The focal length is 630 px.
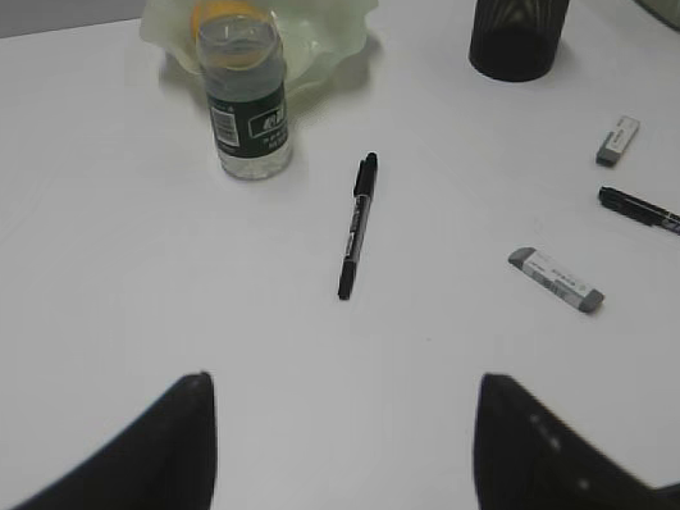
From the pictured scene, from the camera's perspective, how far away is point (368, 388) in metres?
0.38

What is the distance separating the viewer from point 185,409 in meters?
0.10

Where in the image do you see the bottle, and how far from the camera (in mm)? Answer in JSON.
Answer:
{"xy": [245, 92], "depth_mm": 436}

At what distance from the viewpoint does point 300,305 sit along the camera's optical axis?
0.42 metres

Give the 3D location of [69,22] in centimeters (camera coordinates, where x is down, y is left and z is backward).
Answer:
(-23.9, 27.8, -64.8)

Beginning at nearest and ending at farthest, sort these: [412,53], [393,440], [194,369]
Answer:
[393,440] → [194,369] → [412,53]

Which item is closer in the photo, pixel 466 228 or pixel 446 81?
pixel 466 228

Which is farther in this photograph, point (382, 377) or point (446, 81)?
point (446, 81)

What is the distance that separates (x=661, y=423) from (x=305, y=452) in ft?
0.66

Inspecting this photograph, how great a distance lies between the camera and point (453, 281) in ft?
1.41

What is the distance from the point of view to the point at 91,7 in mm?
641

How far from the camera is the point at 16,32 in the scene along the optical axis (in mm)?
642

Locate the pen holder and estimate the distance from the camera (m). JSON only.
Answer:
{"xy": [519, 24], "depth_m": 0.536}

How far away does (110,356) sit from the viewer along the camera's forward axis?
0.40m

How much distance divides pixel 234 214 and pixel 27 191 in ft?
0.56

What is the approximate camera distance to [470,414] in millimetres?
369

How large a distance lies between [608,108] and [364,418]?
13.93 inches

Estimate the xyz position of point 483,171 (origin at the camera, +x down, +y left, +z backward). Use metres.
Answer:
(-0.066, -0.113, -0.499)

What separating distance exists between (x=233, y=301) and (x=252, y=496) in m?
0.13
